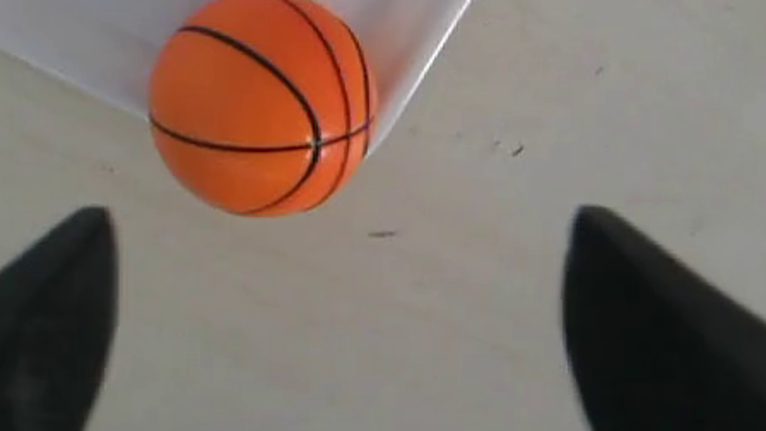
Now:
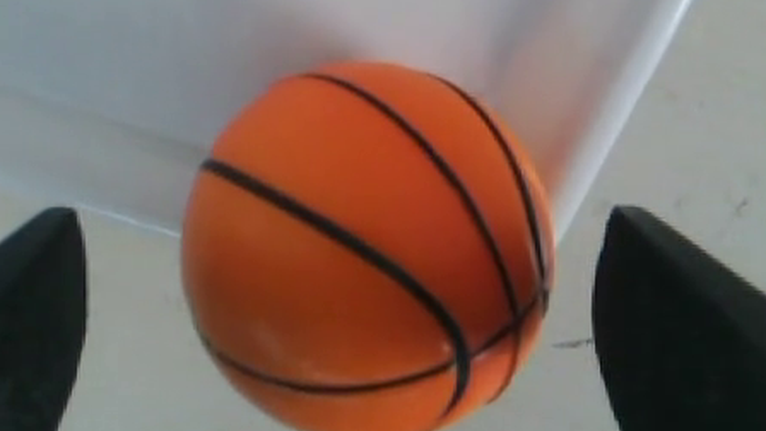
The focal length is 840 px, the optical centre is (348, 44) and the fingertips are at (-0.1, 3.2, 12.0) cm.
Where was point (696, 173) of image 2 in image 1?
[471, 118]
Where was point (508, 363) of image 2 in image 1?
[341, 162]
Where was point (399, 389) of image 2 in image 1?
[277, 157]
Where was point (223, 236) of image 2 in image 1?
[190, 65]
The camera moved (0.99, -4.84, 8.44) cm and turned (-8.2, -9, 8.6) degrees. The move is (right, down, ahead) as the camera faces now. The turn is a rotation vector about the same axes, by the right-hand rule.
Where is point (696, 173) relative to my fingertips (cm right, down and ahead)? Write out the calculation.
Match in image 1: (471, 118)
Lens distortion: small
Without the rotation = (471, 118) rotated by (8.2, 9, -8.6) degrees = (611, -32)
Disparity in y = -32 - 173 = -205 px
Pixels from centre = -32 - 44 = -76 px
Depth = (focal length * move down - pixels from centre * move ahead) / disparity = (840 * (-4.84) - (-76) * 8.44) / (-205) = (-4065.6 - (-641.44)) / (-205) = -3424.16 / (-205) = 16.7 cm
Right of the camera = (x - centre x) * depth / focal length = (696 - 348) * 16.7 / 840 = 6.9 cm
Down from the camera = (y - centre y) * depth / focal length = (173 - 44) * 16.7 / 840 = 2.6 cm
Offset = (right, down, depth) - fingertips = (6.9, 2.6, 16.7) - (-0.1, 3.2, 12.0) = (7.0, -0.6, 4.7) cm
Between the fingers? no
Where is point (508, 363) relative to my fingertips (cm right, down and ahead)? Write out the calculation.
Match in image 1: (341, 162)
Lens distortion: small
Without the rotation = (341, 162) rotated by (8.2, 9, -8.6) degrees = (482, 32)
Disparity in y = 32 - 363 = -331 px
Pixels from centre = 32 - 44 = -12 px
Depth = (focal length * move down - pixels from centre * move ahead) / disparity = (840 * (-4.84) - (-12) * 8.44) / (-331) = (-4065.6 - (-101.28)) / (-331) = -3964.32 / (-331) = 12.0 cm
Right of the camera = (x - centre x) * depth / focal length = (508 - 348) * 12.0 / 840 = 2.3 cm
Down from the camera = (y - centre y) * depth / focal length = (363 - 44) * 12.0 / 840 = 4.6 cm
Offset = (right, down, depth) - fingertips = (2.3, 4.6, 12.0) - (-0.1, 3.2, 12.0) = (2.4, 1.4, 0.0) cm
Between the fingers? maybe
